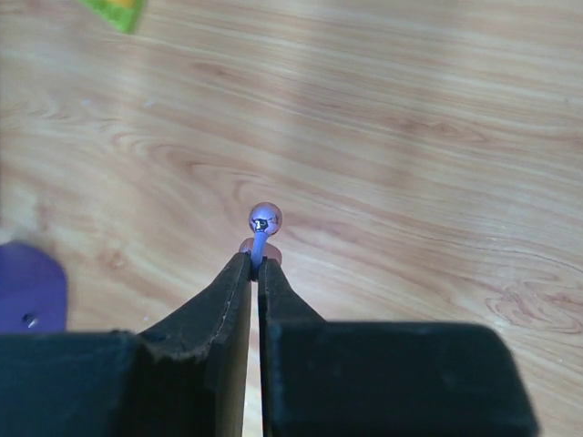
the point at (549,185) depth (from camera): 205 millimeters
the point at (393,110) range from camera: 225 millimeters
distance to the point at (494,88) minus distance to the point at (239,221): -67 millimeters
